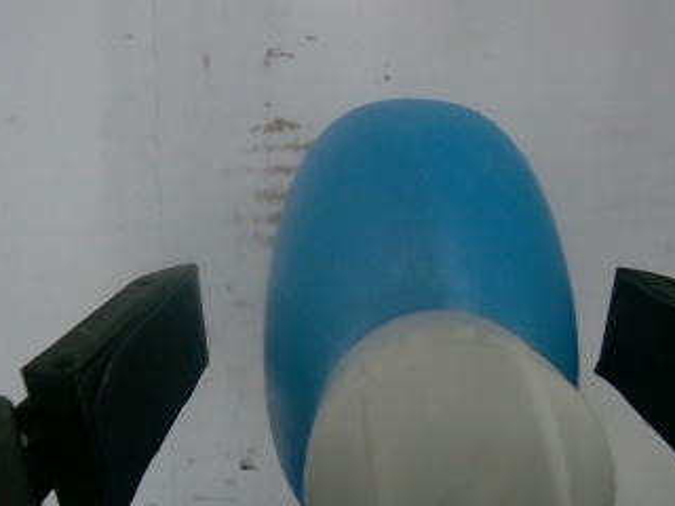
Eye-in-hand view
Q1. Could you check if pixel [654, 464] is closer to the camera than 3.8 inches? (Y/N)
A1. N.

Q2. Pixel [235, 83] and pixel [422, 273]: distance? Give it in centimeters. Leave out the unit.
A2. 18.3

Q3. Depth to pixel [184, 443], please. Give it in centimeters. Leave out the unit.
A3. 24.9

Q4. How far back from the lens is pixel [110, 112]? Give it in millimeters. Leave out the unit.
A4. 230

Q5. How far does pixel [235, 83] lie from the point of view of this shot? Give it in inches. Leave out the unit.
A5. 8.9

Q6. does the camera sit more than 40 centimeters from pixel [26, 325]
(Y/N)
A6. N.

